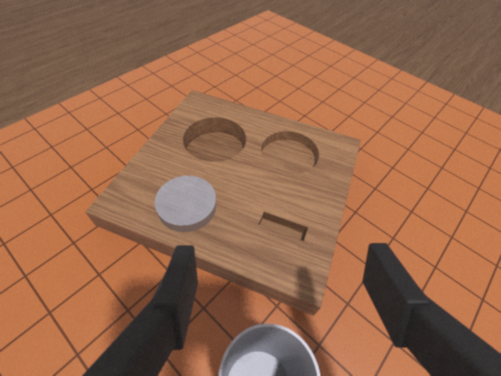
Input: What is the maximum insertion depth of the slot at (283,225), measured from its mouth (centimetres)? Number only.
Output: 0.9
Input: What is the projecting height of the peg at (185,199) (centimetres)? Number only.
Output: 0.9
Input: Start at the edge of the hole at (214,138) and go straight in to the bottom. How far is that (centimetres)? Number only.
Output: 1.7
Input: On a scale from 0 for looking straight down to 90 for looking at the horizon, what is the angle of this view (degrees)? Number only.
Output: 37
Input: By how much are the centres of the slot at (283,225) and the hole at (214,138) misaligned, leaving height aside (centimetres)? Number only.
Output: 9.4
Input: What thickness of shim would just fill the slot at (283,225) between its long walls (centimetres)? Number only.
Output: 1.1
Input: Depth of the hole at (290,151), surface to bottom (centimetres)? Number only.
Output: 1.0
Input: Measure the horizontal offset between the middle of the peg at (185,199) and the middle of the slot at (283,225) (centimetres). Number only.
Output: 6.6
